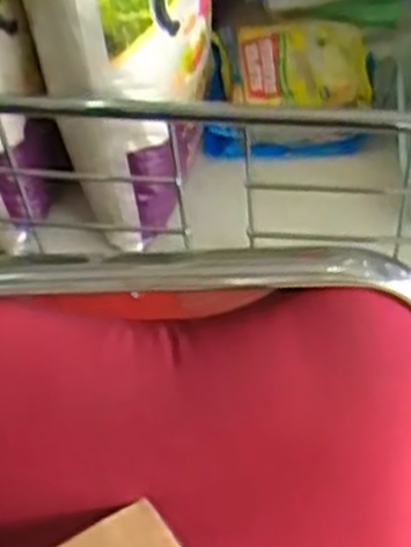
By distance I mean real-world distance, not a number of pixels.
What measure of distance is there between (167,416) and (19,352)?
8.5 cm

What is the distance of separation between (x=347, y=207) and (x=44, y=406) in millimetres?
351

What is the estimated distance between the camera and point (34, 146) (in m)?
0.804

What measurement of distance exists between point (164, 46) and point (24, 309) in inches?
13.45

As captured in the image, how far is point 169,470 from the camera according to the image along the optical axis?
0.514 metres

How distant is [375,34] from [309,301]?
0.617 meters

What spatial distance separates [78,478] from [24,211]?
372mm

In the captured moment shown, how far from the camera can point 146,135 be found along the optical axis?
772mm

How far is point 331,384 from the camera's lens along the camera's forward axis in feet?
1.553

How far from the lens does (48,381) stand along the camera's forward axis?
47.9 cm

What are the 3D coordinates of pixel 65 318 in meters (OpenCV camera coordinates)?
(-0.070, 0.024, 0.462)

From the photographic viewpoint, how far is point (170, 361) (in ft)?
1.553

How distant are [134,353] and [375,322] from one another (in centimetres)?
12.5

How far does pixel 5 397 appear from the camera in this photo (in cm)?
48.5

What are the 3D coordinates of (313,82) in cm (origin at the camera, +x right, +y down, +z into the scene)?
(11.2, -19.5, 94.8)

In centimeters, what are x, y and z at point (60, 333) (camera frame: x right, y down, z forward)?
(-7.3, 3.1, 46.6)

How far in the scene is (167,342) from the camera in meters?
0.468

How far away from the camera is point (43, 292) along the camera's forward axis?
1.510 feet
